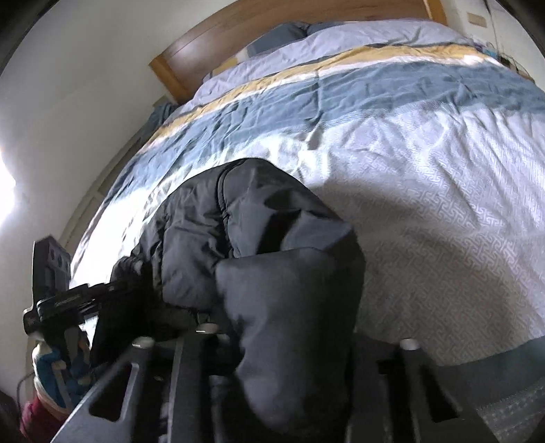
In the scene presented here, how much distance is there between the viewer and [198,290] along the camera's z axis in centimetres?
15.2

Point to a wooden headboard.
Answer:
(292,17)

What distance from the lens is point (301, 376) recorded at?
5.8 centimetres

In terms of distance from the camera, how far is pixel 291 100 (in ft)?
1.368

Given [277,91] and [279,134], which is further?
[277,91]

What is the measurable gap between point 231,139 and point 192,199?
0.268 meters

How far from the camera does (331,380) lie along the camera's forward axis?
0.193 feet

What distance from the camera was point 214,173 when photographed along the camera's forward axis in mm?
174

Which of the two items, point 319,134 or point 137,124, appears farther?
point 137,124

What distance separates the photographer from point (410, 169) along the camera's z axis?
0.178 metres

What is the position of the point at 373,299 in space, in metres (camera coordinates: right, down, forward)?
(0.070, 0.053, 0.128)

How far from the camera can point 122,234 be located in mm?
422

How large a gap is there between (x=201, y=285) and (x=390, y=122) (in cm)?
29.3

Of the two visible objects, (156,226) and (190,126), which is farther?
(190,126)

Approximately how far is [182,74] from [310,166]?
1.451m

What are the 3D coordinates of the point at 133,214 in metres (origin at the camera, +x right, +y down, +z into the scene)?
(-0.347, -0.022, 0.451)

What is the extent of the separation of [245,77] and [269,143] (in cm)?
72.4

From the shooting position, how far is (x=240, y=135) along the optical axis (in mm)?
397
